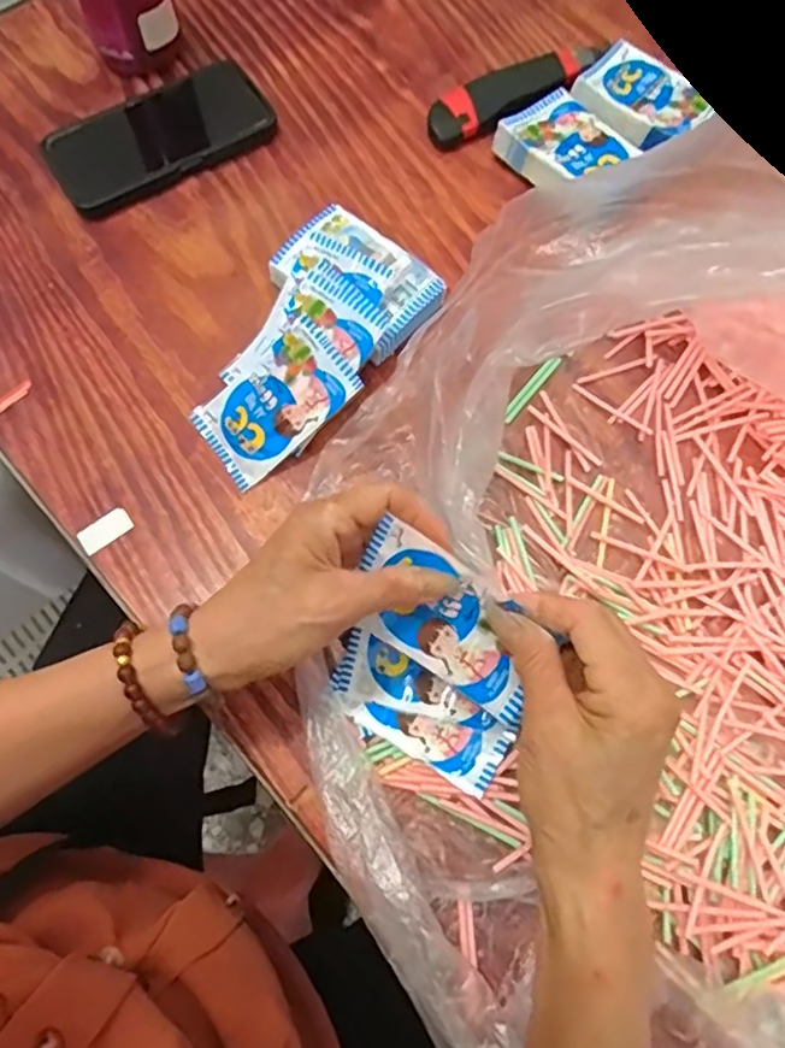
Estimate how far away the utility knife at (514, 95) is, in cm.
55.3
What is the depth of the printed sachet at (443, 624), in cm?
34.0
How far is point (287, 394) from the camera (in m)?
0.441
